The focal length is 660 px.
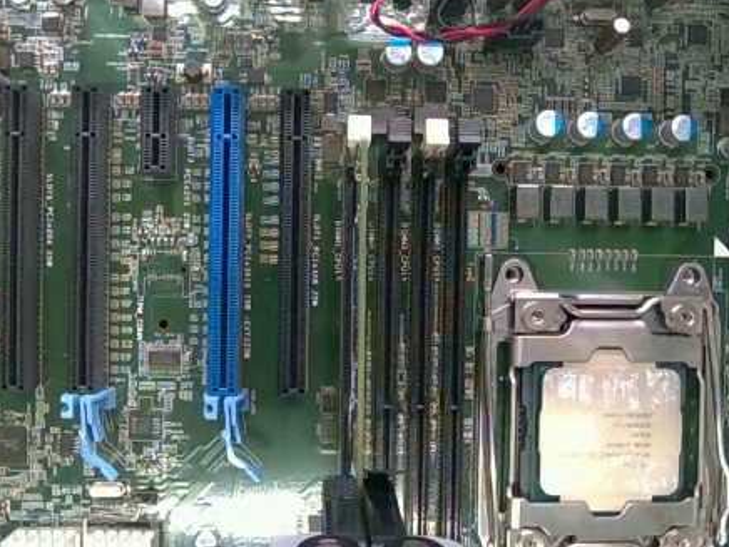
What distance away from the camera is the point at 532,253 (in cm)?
20.7

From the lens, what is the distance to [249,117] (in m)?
0.201

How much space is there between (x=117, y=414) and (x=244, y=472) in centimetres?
4.3

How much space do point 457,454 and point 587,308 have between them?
0.198 feet

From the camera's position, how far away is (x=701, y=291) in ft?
0.692

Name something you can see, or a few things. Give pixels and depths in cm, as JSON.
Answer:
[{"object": "square silver processor", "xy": [611, 442], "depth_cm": 20.2}, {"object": "green motherboard", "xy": [179, 467], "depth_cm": 19.8}]

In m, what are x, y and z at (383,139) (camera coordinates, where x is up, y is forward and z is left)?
(0.039, 0.196, -0.005)

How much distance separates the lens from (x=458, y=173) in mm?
201

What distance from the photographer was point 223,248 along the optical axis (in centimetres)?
19.4

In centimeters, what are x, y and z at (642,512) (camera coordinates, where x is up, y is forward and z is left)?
(-7.3, 20.3, -8.5)

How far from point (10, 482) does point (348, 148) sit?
0.145 m

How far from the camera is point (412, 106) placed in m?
0.205

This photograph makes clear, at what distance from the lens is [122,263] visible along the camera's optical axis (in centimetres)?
19.8

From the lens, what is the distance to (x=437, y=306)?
0.203 m

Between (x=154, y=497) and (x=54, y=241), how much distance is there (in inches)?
3.32
